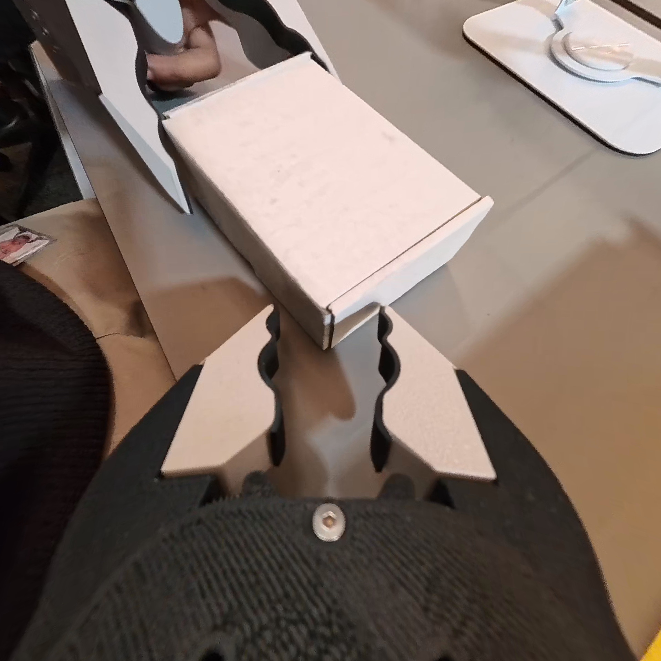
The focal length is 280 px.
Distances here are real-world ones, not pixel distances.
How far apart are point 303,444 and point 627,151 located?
0.344m

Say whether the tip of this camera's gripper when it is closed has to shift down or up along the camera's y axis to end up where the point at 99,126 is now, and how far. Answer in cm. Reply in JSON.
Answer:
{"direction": "up", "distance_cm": 15.2}

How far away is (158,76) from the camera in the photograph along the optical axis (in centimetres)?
19.5

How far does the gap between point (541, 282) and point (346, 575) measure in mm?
213

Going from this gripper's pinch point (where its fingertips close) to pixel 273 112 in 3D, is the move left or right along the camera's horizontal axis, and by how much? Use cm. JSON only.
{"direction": "left", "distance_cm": 3.3}

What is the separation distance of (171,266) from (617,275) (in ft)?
0.994

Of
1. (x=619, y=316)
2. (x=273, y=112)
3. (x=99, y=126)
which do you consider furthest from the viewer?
(x=99, y=126)

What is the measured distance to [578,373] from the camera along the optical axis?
16.6cm

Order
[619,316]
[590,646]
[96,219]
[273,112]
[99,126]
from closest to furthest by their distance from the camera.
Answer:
[590,646]
[273,112]
[619,316]
[99,126]
[96,219]

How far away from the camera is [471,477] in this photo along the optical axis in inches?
2.41

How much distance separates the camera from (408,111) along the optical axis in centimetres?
24.4

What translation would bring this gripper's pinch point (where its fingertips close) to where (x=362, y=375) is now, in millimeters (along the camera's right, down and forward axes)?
(18, 41, 10)

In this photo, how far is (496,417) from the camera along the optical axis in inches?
2.94

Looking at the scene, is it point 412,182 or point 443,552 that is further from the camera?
point 412,182

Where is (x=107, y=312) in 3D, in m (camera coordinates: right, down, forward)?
(-0.209, -0.017, 0.261)

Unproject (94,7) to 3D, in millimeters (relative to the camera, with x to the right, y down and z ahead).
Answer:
(-115, -157, 135)

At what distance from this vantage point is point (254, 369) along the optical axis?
0.090m

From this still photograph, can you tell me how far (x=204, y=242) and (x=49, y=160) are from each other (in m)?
1.572

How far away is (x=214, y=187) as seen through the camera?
14.3 centimetres

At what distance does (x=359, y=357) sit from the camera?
0.166 metres

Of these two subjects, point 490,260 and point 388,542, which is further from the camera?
point 490,260

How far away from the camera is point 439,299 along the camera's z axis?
18.2 centimetres

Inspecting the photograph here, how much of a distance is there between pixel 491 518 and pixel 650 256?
0.259 meters

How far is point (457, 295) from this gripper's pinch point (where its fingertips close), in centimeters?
8.9

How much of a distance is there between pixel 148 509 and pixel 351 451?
0.109 meters

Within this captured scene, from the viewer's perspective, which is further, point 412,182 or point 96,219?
point 96,219

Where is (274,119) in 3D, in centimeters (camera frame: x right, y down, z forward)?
(-3.2, -12.0, 15.8)
